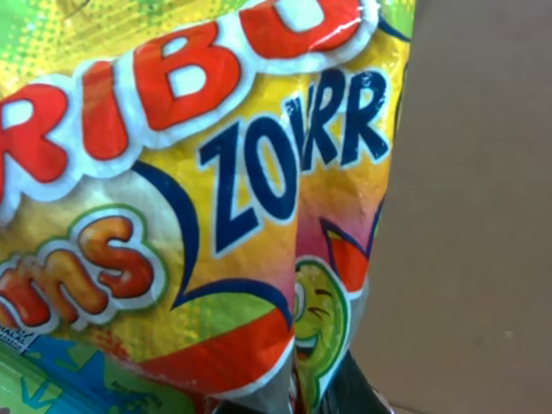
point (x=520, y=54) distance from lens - 18.5 cm
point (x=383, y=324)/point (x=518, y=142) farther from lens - Point (x=383, y=324)
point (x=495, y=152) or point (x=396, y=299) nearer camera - Point (x=495, y=152)
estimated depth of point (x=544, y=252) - 25.0 cm
